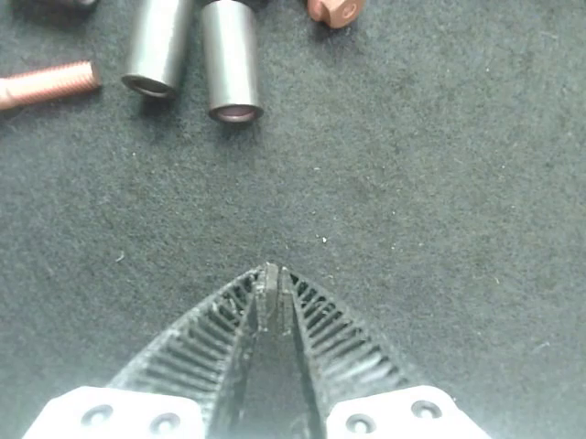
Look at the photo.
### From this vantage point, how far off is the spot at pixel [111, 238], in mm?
Roughly 159 millimeters.

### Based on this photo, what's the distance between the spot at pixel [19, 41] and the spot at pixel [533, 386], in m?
Just about 0.232 meters.

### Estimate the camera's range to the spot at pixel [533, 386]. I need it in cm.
Estimated at 14.6 centimeters.

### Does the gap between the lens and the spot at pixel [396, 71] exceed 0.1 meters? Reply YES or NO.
YES.

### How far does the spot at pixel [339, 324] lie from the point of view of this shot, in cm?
Somewhere near 10.0 centimeters.

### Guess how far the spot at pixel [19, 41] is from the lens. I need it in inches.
Around 6.5 inches.

